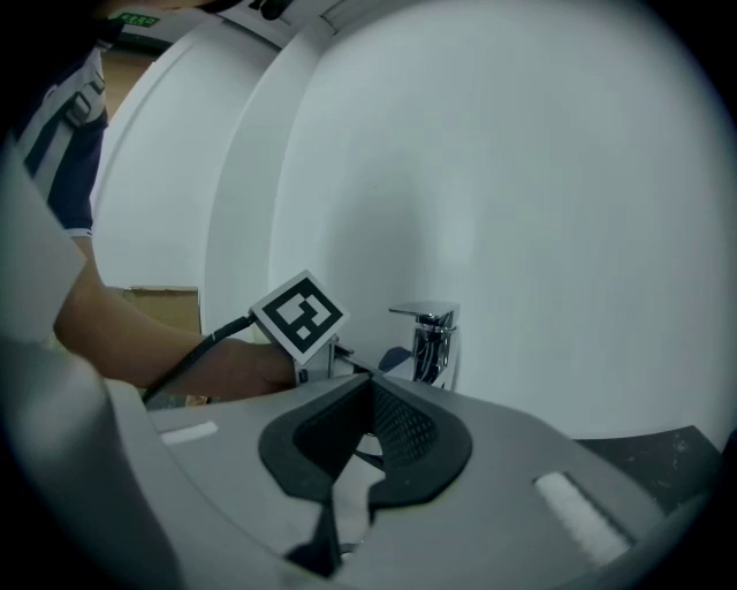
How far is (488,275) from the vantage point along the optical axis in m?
0.204

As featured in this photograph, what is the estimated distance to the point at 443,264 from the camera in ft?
0.780

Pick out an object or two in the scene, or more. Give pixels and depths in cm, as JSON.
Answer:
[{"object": "faucet", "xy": [428, 338], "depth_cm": 16.7}]

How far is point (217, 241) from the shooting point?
1.258 ft

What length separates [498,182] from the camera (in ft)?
0.619

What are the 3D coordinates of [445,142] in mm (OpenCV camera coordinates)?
(125, -250, 224)

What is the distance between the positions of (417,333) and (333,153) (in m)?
0.456

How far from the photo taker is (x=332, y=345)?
0.478ft

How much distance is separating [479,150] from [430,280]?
0.728 ft

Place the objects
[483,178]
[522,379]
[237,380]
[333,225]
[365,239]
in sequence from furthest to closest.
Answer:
[333,225], [365,239], [483,178], [522,379], [237,380]

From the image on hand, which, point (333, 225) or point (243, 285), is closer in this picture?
point (333, 225)

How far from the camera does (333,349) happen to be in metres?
0.147

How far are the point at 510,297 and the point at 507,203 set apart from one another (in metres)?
0.128

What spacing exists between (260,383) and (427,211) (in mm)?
304

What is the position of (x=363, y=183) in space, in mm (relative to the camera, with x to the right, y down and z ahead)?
(-14, -215, 315)

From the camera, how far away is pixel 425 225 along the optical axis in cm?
25.1

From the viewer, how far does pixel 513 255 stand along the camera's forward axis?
18.6cm

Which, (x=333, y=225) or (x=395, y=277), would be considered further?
(x=333, y=225)
